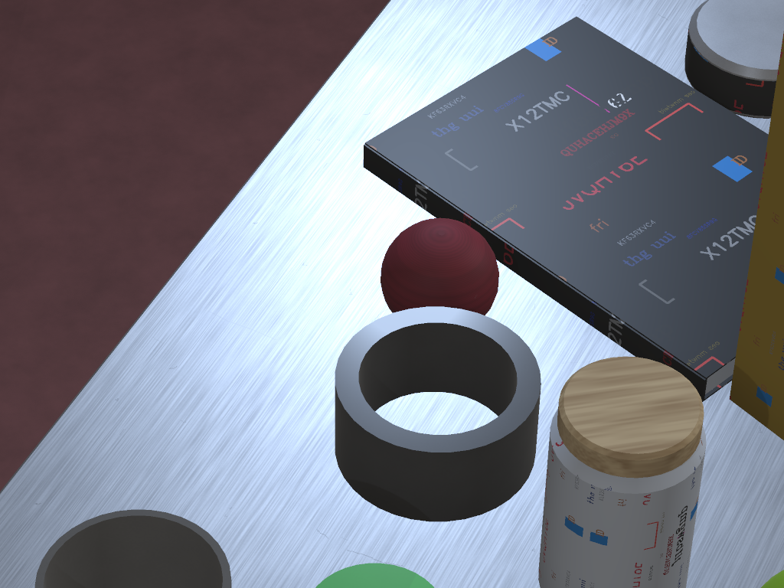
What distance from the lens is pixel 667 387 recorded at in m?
1.149

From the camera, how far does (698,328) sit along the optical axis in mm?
1327

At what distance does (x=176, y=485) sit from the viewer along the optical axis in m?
1.267

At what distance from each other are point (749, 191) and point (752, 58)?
0.308 feet

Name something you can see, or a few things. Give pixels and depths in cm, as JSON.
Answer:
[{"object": "jar", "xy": [622, 478], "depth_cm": 113.0}, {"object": "ball", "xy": [439, 268], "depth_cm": 130.3}]

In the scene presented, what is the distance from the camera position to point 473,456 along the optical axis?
1.225 m

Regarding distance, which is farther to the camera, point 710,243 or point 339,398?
point 710,243

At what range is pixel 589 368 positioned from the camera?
3.794 feet

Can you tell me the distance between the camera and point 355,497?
1.263 meters

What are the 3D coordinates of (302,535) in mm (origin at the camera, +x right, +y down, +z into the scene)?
(-42, 115, 1244)

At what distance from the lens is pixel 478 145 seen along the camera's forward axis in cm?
143.0

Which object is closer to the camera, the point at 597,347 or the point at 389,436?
the point at 389,436

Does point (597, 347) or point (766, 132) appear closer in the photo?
point (597, 347)

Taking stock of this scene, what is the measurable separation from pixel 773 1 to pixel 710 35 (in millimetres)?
51

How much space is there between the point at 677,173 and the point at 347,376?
0.852ft

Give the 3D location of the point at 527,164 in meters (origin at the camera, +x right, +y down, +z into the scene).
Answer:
(0.073, -0.070, 1.419)

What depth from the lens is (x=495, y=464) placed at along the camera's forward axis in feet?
4.057

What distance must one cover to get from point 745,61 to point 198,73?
161.6cm
